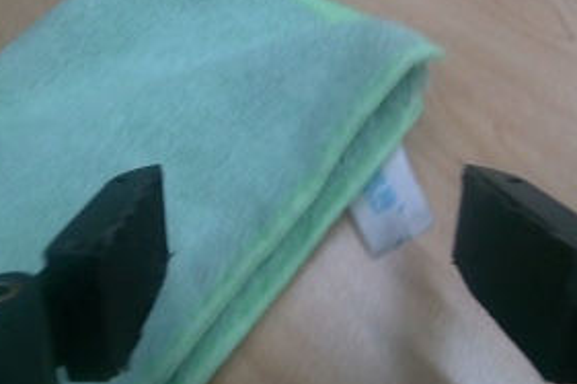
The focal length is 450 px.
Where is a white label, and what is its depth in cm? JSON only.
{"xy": [393, 204], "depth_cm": 13.1}
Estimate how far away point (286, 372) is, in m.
0.11
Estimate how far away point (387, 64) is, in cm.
13.3
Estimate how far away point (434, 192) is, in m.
0.13
